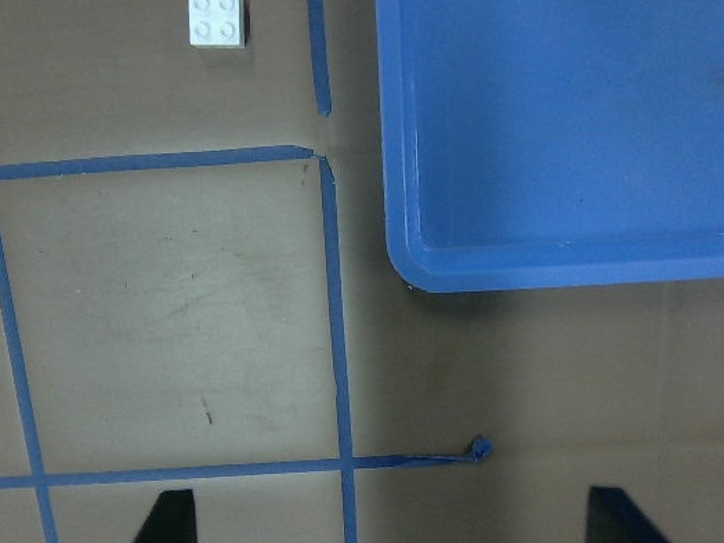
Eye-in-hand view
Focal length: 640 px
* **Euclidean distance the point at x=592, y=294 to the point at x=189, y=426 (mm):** 314
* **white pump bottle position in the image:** White pump bottle not found.
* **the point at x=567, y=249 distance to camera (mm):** 451
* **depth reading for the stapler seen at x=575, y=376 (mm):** Not in this picture.
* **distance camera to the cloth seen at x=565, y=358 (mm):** Not in frame.
